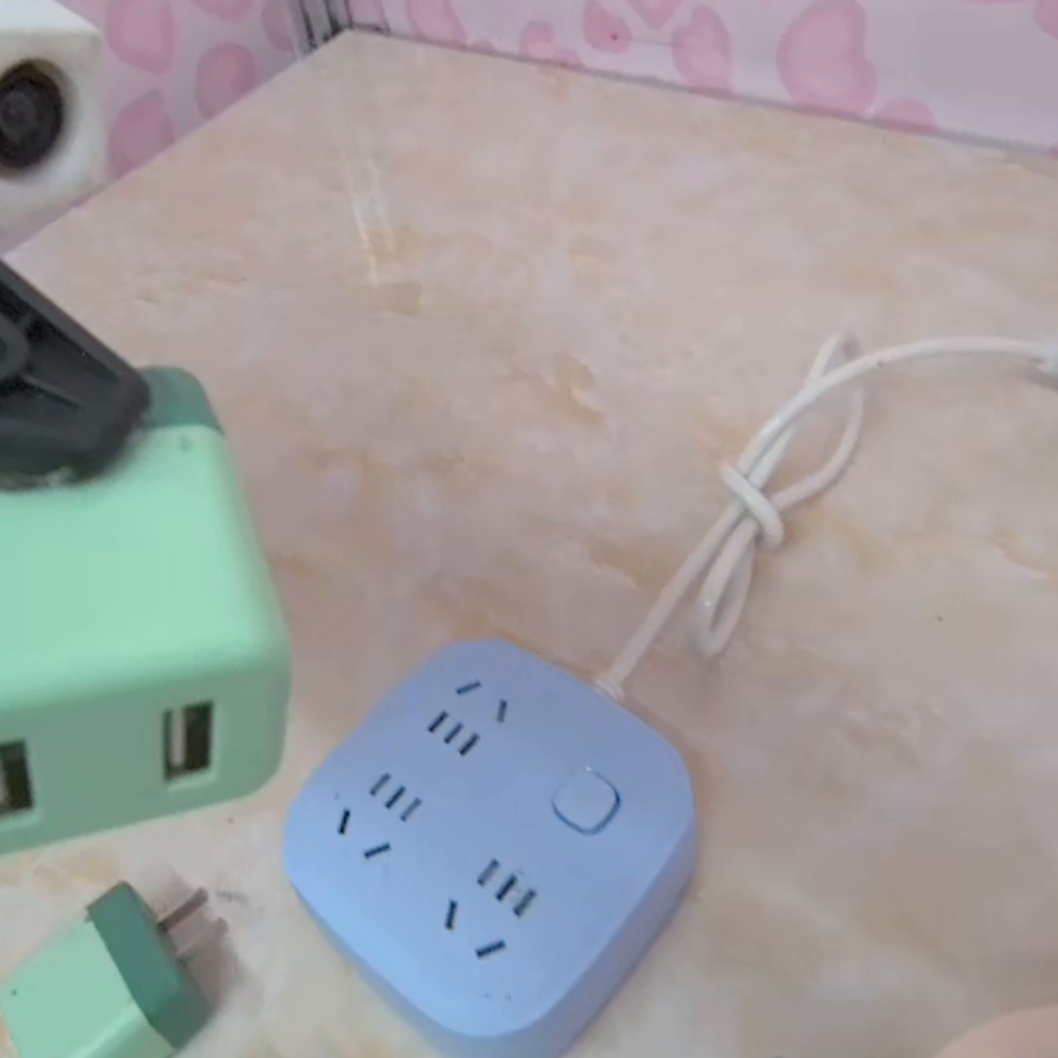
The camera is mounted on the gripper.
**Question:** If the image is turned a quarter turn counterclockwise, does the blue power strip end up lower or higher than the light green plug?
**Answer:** higher

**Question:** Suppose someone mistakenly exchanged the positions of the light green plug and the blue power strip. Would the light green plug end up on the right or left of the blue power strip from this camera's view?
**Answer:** right

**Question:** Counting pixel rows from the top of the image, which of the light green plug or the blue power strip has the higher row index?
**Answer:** the blue power strip

